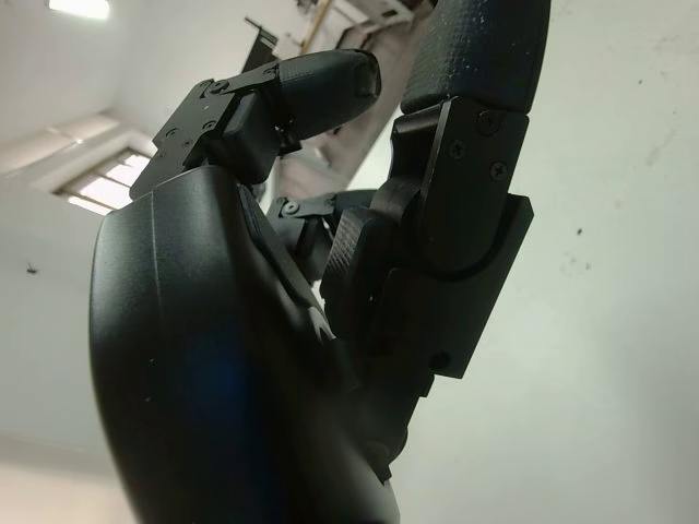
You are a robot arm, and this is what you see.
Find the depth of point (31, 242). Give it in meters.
I'd say 1.935 meters.
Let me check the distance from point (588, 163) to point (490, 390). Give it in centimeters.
The distance is about 13.6 centimeters.
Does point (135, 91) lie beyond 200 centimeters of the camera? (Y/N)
Y
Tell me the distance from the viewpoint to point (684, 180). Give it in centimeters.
Roughly 13.2 centimeters from the viewpoint.
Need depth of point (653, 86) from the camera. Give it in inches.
Estimated at 6.2 inches.
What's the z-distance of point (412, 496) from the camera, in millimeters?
Close to 194 millimeters.
